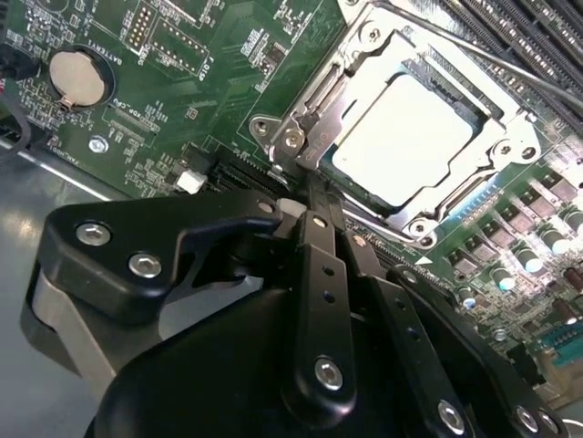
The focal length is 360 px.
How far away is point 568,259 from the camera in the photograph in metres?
0.174

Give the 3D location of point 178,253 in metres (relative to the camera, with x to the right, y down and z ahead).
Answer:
(-0.024, 0.008, 0.078)

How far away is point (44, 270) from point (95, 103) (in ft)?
0.299

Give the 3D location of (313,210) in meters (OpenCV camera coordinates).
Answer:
(0.009, -0.002, 0.129)

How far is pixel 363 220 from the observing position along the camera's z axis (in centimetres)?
16.4

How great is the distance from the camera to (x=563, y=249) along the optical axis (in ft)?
0.525

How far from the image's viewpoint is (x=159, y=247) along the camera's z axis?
77 mm

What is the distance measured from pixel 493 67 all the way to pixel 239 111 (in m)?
0.095

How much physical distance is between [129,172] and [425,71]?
0.127 meters

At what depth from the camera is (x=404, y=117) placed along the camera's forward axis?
132 millimetres

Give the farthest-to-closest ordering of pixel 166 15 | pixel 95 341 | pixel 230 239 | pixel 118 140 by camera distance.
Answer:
pixel 118 140, pixel 166 15, pixel 230 239, pixel 95 341

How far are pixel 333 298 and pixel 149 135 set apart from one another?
10.8cm

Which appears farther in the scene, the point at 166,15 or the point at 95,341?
the point at 166,15

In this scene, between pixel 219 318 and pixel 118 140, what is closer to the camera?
pixel 219 318

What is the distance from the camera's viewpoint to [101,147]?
0.495 feet

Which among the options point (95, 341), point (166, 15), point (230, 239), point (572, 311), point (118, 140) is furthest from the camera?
point (572, 311)

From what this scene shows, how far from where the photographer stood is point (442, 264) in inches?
7.04

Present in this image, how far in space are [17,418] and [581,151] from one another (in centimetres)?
33.7

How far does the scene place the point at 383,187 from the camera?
5.85 inches

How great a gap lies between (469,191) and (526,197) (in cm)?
2.7

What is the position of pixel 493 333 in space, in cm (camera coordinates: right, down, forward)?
(11.5, 6.6, 20.3)

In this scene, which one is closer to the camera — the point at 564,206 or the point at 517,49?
the point at 517,49

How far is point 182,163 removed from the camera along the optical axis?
0.155 m
